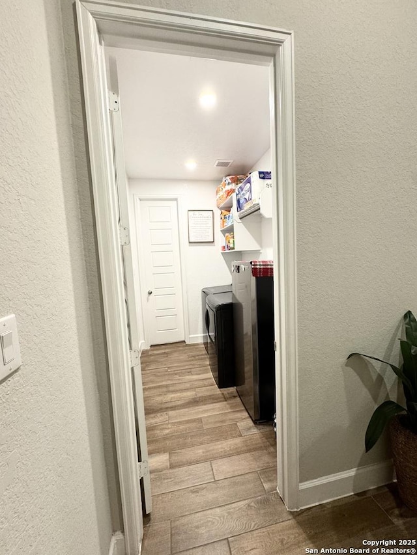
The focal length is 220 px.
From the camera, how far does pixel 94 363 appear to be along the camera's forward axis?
94 cm

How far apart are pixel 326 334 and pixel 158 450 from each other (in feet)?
4.71

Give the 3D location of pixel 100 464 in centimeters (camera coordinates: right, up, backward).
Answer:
(-45, -79, -94)

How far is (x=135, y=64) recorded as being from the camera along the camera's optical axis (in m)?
1.34

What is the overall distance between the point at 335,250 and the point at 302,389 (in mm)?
726

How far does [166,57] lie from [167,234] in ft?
7.44

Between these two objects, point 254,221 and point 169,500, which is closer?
point 169,500

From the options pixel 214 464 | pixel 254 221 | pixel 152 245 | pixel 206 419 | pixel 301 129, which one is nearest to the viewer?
pixel 301 129

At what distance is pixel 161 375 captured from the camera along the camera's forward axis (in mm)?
2654

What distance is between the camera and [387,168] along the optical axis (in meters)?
1.13

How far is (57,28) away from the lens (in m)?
0.78

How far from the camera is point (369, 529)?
108 centimetres

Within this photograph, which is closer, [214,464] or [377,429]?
[377,429]

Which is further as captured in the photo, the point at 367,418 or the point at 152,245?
the point at 152,245

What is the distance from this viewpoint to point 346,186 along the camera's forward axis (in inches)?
42.9

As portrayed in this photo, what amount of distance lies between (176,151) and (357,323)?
2363mm

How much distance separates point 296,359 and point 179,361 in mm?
2159

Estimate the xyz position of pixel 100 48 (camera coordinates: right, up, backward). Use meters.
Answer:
(-0.42, 0.89, -0.87)

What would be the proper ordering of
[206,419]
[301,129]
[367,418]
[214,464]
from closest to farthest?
[301,129] < [367,418] < [214,464] < [206,419]

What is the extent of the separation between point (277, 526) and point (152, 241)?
3150mm

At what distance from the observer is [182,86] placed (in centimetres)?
152

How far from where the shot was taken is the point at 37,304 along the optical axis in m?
0.56

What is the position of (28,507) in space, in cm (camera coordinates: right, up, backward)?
(-38, -48, -47)
